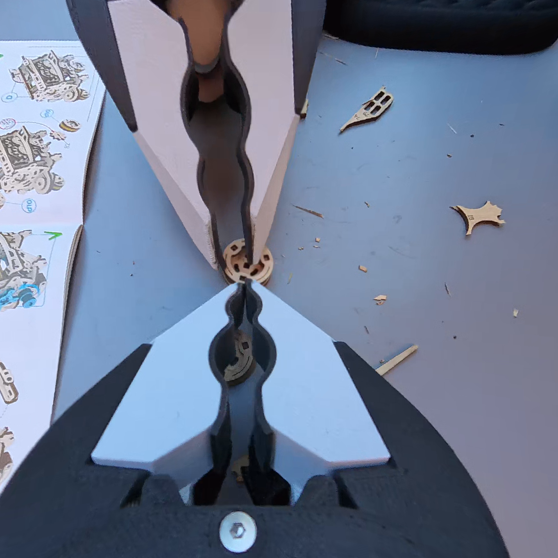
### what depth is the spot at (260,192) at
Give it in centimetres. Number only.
14.0

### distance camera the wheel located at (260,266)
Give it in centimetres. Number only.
16.3

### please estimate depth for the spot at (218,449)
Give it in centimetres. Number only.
6.9

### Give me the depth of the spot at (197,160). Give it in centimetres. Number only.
13.2

